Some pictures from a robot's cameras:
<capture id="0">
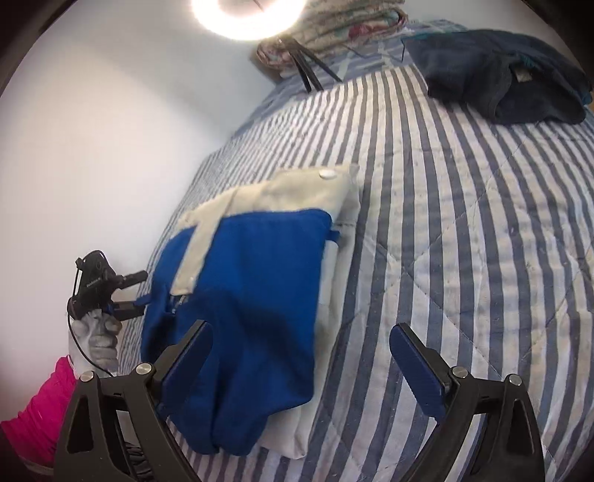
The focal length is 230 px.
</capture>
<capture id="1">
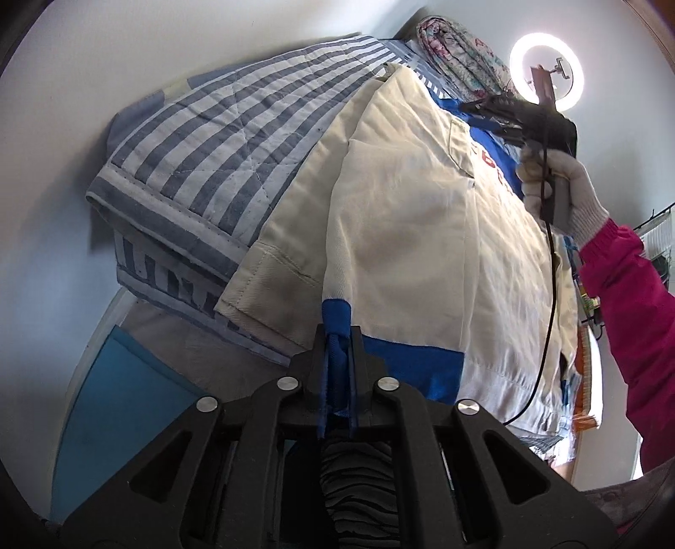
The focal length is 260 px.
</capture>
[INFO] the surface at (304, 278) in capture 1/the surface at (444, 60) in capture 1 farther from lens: the surface at (444, 60) in capture 1
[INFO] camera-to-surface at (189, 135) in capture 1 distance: 14.8 centimetres
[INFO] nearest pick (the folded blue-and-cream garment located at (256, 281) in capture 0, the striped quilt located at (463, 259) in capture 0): the striped quilt
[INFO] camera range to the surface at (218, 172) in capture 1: 15.6 centimetres
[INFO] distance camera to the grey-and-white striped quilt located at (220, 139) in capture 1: 16.3 centimetres
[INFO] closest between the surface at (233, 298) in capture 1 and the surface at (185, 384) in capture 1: the surface at (233, 298) in capture 1
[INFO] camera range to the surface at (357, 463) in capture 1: 32.1 centimetres
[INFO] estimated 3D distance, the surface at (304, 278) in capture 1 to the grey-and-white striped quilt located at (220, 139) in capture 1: 12.3 centimetres
